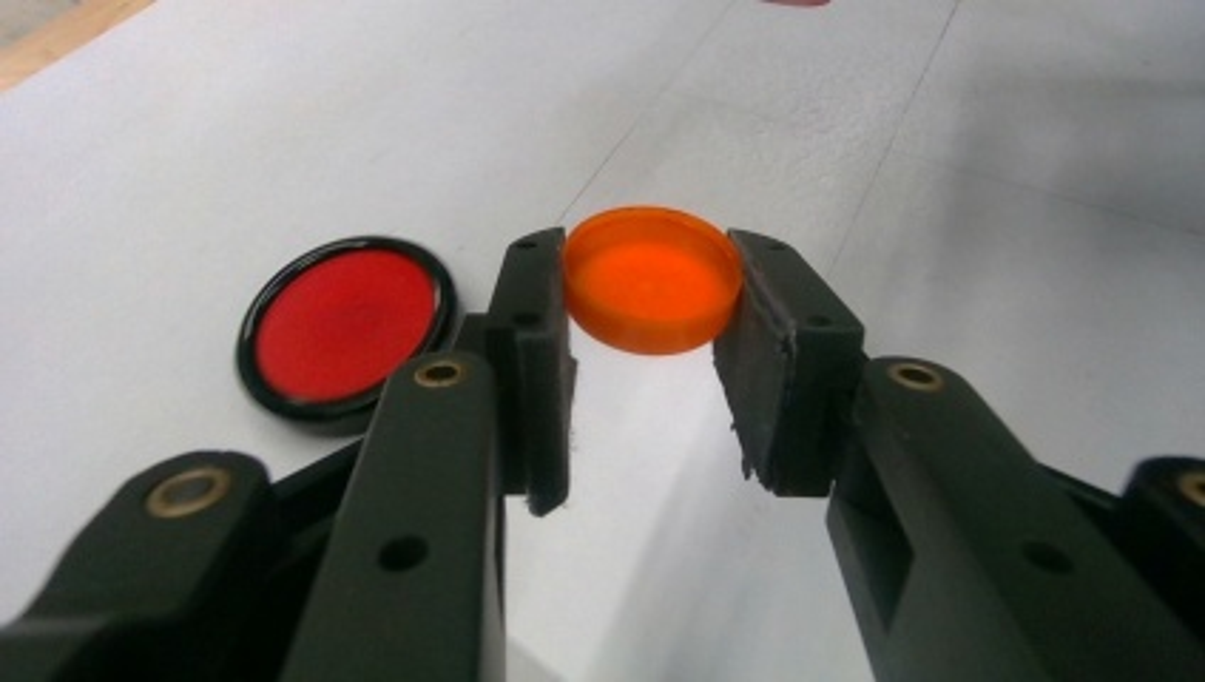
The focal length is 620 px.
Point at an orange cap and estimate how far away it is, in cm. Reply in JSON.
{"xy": [649, 257], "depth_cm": 8.6}
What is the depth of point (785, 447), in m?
0.072
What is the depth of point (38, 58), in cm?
34.7
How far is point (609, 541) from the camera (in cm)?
15.7
